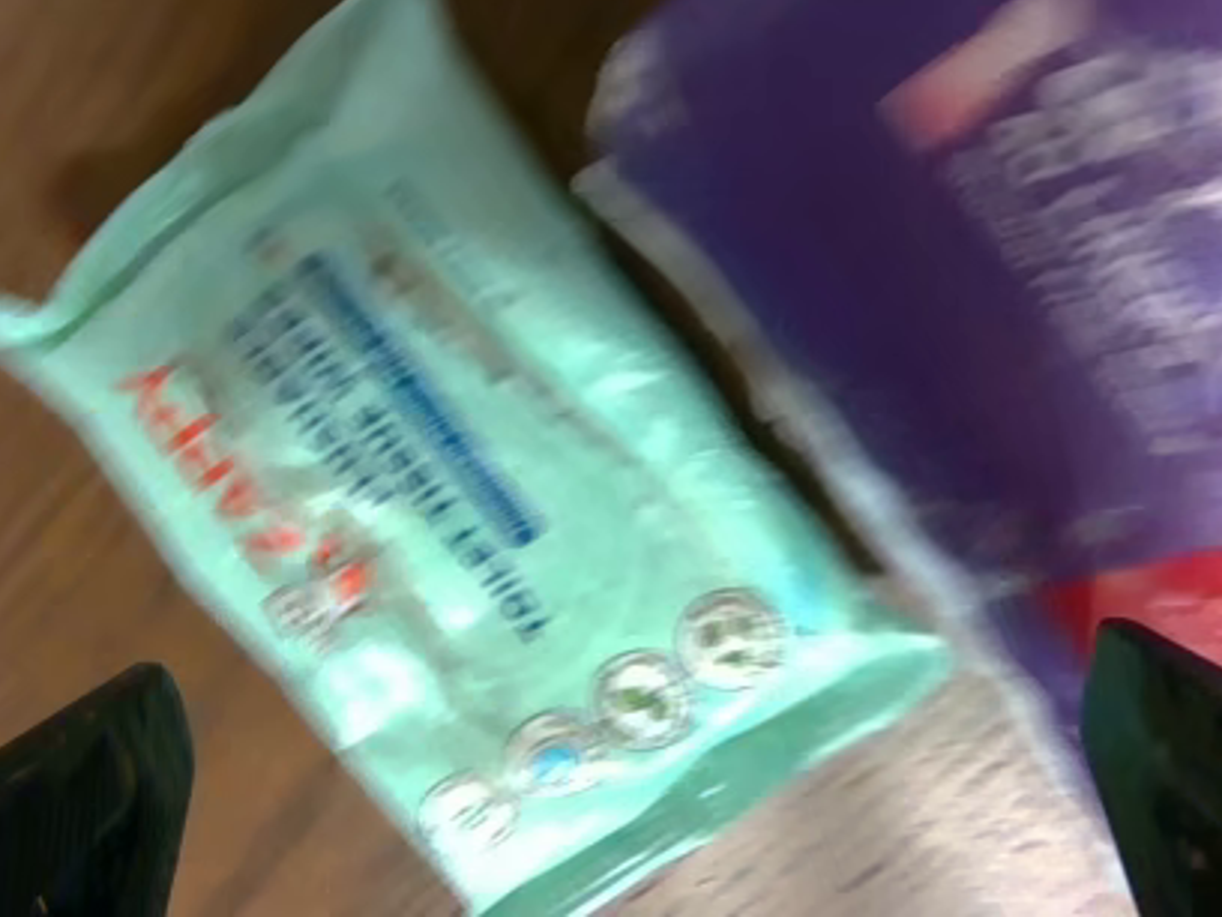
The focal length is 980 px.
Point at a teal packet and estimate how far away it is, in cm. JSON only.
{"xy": [453, 495], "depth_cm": 13.5}
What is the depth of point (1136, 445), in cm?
9.3
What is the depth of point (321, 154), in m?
0.136
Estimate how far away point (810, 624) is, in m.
0.138
